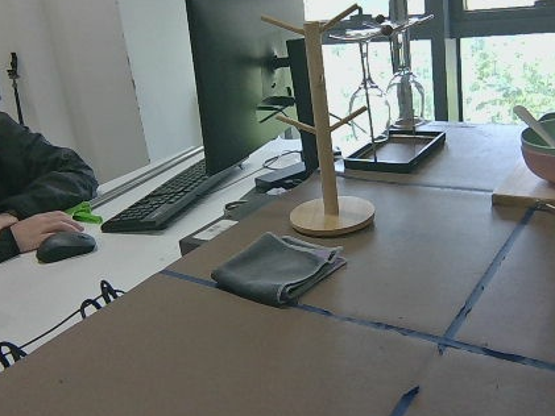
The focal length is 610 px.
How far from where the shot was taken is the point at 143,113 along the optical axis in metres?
2.405

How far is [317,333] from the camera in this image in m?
0.641

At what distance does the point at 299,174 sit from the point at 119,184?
0.462 metres

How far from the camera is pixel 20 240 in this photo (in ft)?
3.962

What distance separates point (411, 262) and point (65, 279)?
618 millimetres

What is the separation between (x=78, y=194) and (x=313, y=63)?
2.550 ft

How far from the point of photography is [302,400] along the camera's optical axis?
54.6cm

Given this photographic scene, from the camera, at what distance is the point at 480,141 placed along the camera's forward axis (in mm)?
1178

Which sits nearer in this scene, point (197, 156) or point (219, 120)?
point (219, 120)

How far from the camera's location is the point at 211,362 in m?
0.618

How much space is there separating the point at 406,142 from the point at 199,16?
18.25 inches

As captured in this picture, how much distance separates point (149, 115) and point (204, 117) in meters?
1.463

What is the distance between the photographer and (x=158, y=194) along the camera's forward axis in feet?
4.504

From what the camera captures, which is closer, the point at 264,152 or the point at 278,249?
the point at 278,249

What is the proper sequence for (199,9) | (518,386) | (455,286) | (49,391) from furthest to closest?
1. (199,9)
2. (455,286)
3. (49,391)
4. (518,386)

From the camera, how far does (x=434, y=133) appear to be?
1.213 metres

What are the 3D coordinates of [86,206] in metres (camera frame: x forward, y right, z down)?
(1.375, -0.421, -0.005)

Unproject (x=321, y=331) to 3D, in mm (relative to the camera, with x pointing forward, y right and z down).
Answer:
(642, 45, 128)

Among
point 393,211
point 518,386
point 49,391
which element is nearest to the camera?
point 518,386

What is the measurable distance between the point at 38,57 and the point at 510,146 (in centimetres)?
204.8

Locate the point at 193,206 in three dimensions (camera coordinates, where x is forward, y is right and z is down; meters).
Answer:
(1.328, -0.181, -0.005)

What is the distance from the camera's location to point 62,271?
110.3 centimetres

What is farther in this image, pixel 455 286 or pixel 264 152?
pixel 264 152
